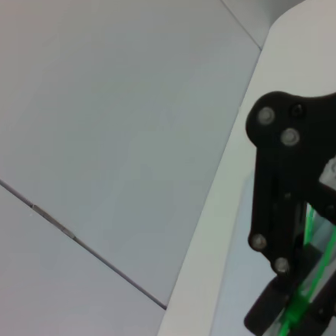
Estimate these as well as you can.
1. Tell me the distance from the viewpoint to the point at 331,34. Reply in plain English.
58.3 centimeters, roughly.
2. The point at 33,175 to the point at 10,194, how far? Reply in plain English.
It's about 2.7 centimeters.
3. Depth to the point at 179,66, please. Reply in plain English.
55.5 centimeters or so.
